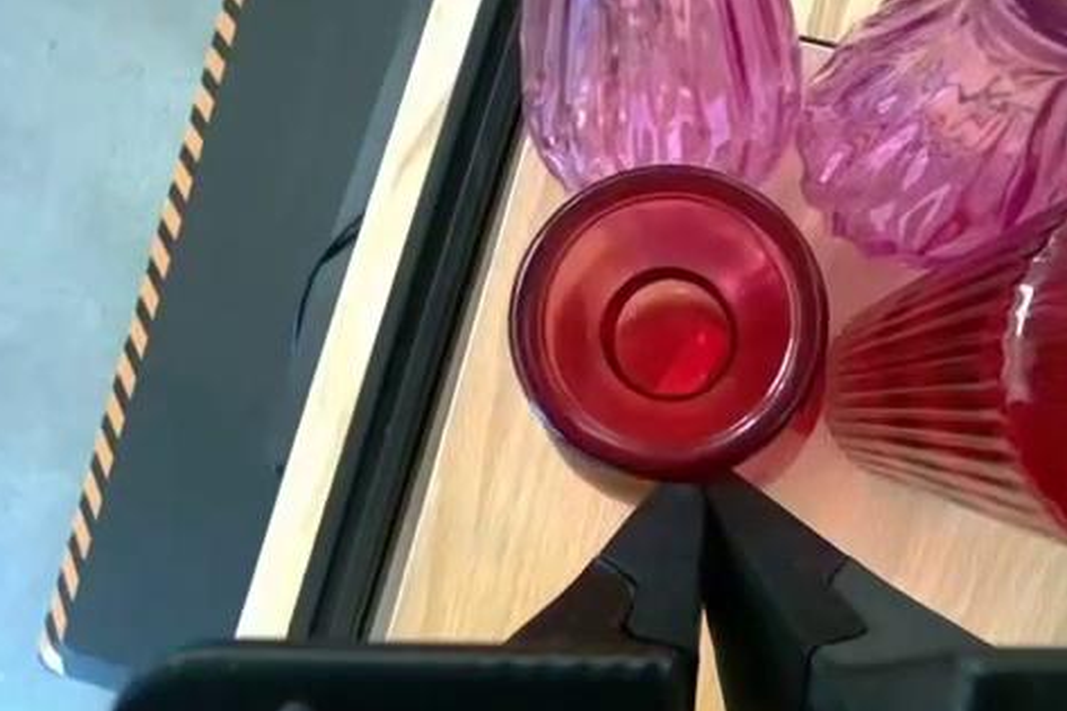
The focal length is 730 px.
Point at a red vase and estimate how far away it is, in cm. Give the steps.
Pixel: (668, 301)
Edge pixels: (510, 323), (824, 323)
Span in pixels = 824 - 510 = 314 px
Real span: about 4.3 cm
Depth = focal length * real span / span in pixels = 730 * 4.3 / 314 = 10.0 cm
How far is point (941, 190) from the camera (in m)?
0.138
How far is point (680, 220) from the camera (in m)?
0.102
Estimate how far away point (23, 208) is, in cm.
118.1
